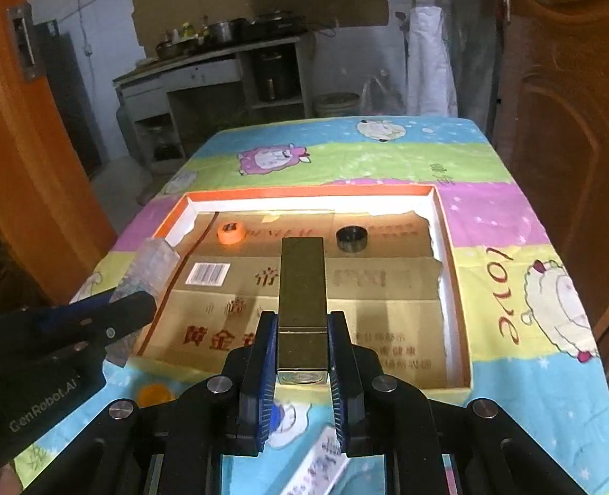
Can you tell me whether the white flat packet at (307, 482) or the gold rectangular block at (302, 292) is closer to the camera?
The gold rectangular block.
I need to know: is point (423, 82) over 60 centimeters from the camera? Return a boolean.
True
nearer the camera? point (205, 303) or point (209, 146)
Point (205, 303).
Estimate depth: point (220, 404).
7.1 centimeters.
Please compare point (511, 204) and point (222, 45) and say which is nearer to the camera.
Point (511, 204).
